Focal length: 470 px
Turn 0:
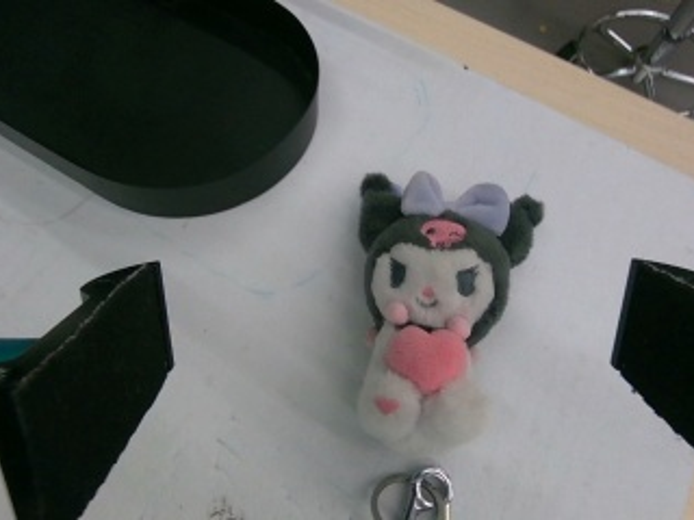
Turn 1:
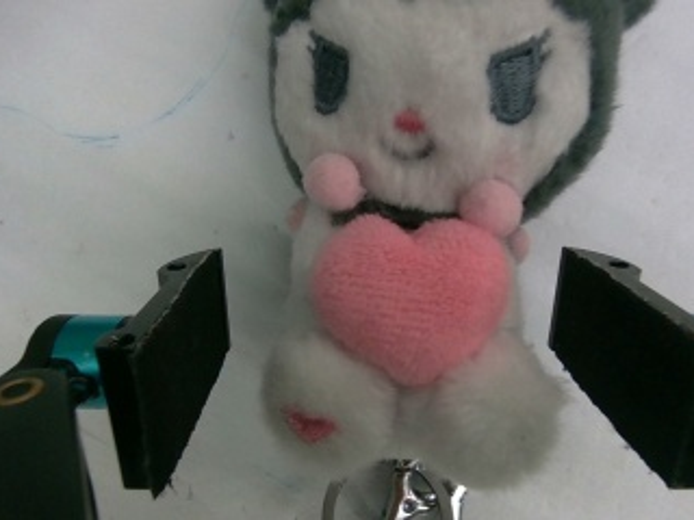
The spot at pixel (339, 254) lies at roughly 7 cm from the camera.
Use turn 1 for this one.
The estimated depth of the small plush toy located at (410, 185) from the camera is 7 cm.
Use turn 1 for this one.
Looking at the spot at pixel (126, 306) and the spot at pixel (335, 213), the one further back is the spot at pixel (126, 306).
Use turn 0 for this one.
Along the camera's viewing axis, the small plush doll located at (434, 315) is 19 cm out.
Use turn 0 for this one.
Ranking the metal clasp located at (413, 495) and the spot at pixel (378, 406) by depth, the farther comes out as the metal clasp located at (413, 495).
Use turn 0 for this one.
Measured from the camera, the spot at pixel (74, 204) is 25 cm away.
